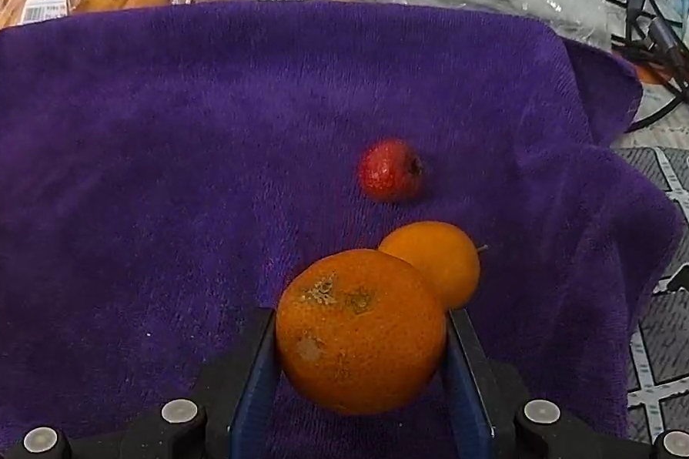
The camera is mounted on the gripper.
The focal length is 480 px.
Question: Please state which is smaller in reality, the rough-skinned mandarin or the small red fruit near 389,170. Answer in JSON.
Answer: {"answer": "small red fruit"}

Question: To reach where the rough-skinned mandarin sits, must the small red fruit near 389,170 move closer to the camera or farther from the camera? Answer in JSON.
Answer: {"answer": "closer"}

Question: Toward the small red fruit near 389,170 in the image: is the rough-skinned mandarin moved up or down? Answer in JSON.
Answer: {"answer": "up"}

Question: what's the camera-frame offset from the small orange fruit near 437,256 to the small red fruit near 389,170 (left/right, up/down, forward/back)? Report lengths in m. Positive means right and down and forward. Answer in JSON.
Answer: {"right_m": -0.012, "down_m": -0.027, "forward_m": 0.028}

